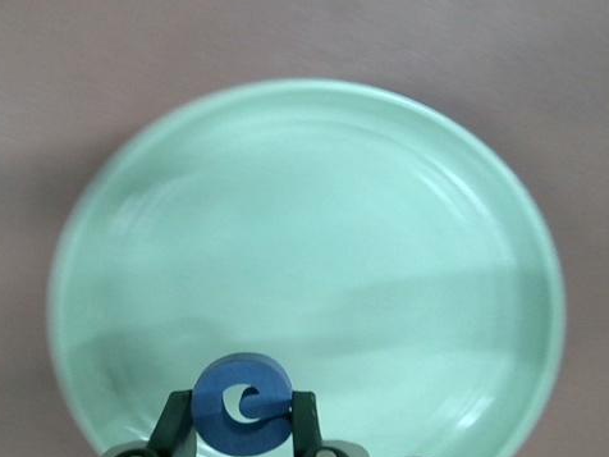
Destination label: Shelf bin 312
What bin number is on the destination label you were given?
The label says bin 312.

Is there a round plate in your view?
Yes, there is.

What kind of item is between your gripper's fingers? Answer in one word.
Letter

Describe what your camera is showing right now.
A gripper holds a blue letter, which looks like a G, over a pale green plate on a brownish surface.

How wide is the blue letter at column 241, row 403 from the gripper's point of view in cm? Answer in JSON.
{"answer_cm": 2.9}

